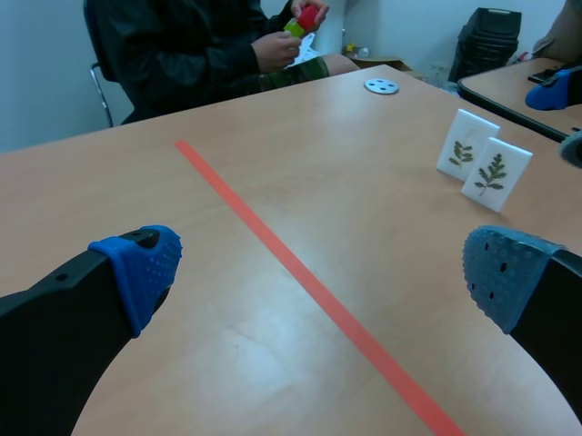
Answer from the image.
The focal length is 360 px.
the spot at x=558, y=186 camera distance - 535 millimetres
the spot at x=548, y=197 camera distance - 512 millimetres
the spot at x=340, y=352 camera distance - 318 millimetres
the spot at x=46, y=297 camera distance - 67 millimetres
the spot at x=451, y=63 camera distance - 2226 millimetres
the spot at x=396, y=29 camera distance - 2246 millimetres
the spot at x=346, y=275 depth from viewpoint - 380 millimetres
